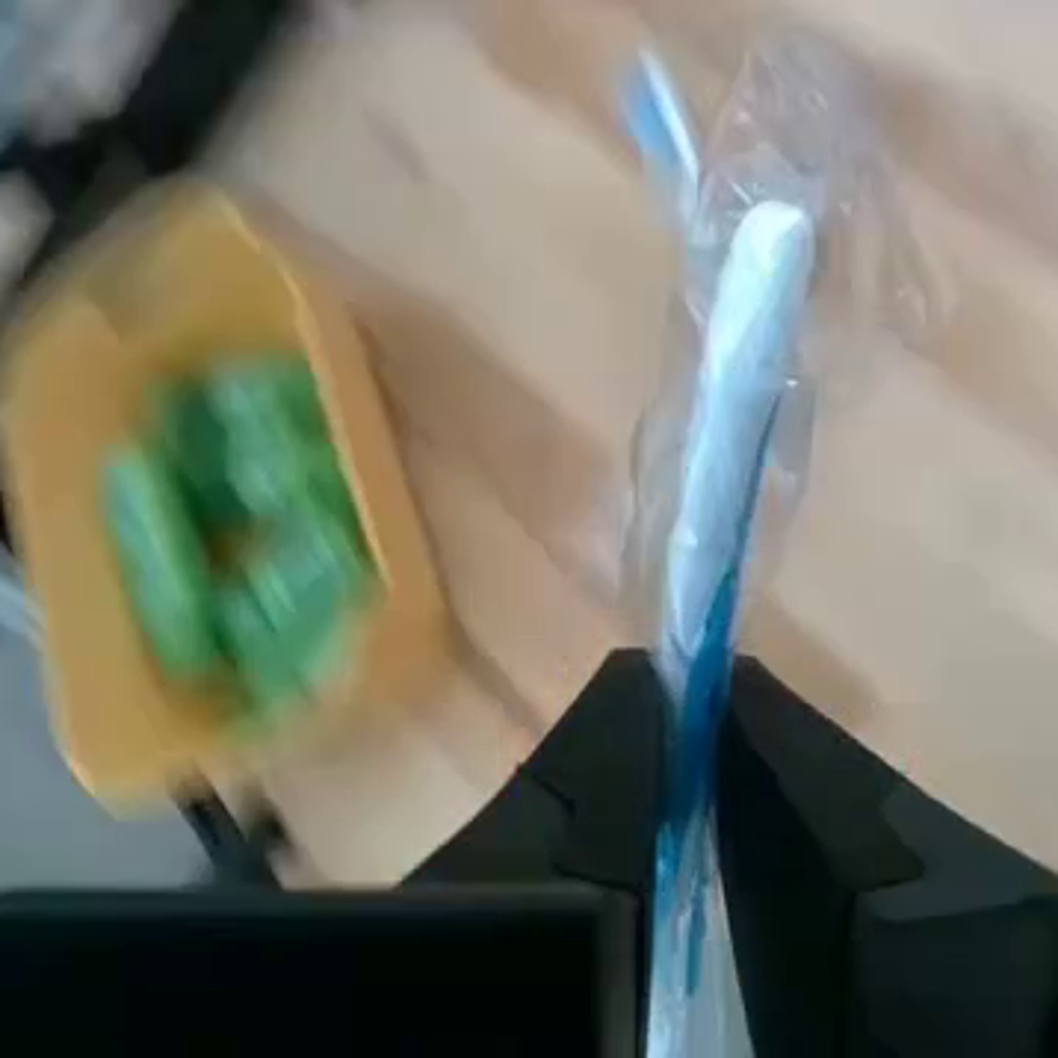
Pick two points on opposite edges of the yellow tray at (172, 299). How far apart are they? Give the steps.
Real size: about 15.3 cm
Opposite edges: (14, 540), (386, 422)
Size in pixels = sqrt((386 - 14)^2 + (540 - 422)^2) = 390 px
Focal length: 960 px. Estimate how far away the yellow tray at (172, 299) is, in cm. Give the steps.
Depth = focal length * real size / size in pixels = 960 * 15.3 / 390 = 37.7 cm
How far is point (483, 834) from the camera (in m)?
0.066
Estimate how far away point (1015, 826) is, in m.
0.285
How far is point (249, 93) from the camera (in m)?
0.462
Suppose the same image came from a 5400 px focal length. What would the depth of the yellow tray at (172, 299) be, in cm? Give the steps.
Depth = focal length * real size / size in pixels = 5400 * 15.3 / 390 = 211.8 cm
